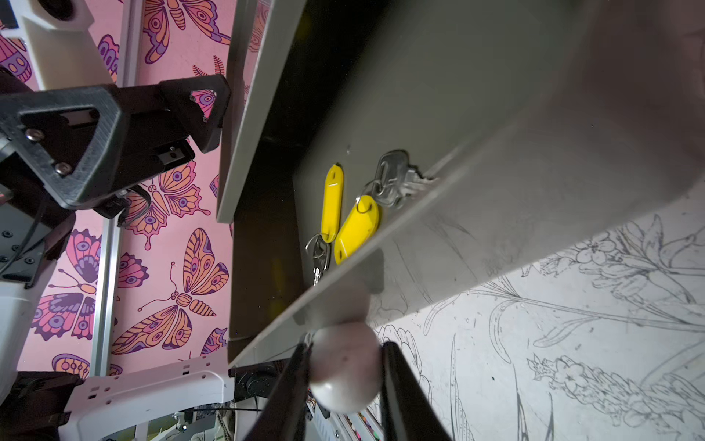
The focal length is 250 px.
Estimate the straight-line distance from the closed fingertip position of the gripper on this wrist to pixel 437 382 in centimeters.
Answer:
22.1

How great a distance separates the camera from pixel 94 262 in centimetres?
56.1

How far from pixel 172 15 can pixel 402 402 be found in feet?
2.693

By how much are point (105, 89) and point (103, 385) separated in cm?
41.5

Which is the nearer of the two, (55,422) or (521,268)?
(521,268)

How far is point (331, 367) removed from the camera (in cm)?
7.9

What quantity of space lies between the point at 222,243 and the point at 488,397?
67.0 centimetres

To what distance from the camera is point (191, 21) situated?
0.597 m

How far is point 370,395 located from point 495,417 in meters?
0.207

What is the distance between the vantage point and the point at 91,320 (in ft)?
1.874

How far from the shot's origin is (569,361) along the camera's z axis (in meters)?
0.174

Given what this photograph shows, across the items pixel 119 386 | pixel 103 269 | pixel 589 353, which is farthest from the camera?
pixel 103 269

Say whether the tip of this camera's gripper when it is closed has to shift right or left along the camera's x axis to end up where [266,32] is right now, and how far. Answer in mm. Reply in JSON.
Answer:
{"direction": "left", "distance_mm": 29}

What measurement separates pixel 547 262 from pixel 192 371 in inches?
18.56

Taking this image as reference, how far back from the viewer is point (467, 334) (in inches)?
9.31

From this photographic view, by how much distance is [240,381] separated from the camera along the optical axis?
38.6 cm

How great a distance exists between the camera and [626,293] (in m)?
0.154

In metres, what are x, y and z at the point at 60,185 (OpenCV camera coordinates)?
(-0.162, -0.016, 0.140)

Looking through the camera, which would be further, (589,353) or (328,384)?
(589,353)

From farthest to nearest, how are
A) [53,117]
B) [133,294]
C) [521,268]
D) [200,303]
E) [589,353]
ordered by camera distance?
[200,303] > [133,294] > [521,268] > [589,353] > [53,117]

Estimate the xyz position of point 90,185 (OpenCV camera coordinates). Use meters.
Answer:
(-0.151, -0.017, 0.146)

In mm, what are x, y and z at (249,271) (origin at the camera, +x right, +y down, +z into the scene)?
(-71, 38, 182)

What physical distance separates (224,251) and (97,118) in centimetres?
60.9

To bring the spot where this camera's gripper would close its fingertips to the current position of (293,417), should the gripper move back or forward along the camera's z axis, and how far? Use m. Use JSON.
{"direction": "back", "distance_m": 0.030}

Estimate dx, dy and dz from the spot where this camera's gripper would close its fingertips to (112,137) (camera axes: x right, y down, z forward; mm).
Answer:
(-130, -91, 42)

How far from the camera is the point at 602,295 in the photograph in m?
0.163

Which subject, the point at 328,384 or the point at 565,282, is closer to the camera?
the point at 328,384
